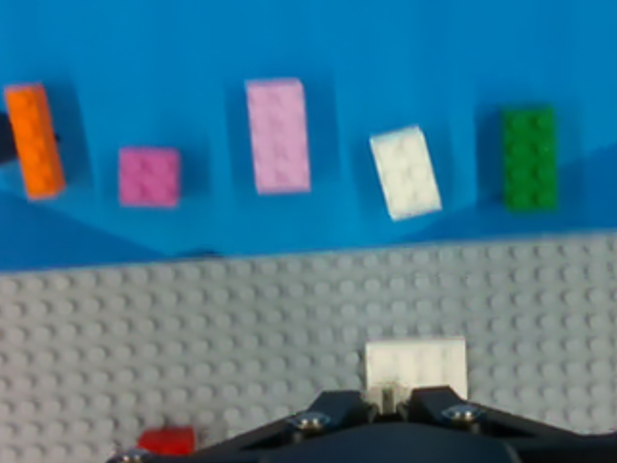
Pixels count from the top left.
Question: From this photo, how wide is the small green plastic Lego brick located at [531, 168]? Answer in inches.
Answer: Approx. 0.6 in

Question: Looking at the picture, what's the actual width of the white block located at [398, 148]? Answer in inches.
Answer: Approx. 0.6 in

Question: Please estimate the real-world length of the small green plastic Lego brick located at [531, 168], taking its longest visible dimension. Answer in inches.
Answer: Approx. 1.2 in

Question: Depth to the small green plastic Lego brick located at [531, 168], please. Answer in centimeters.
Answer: Approx. 26.6 cm

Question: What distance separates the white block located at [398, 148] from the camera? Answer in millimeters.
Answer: Approx. 262 mm

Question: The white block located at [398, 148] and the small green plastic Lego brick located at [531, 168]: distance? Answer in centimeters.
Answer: Approx. 4.1 cm

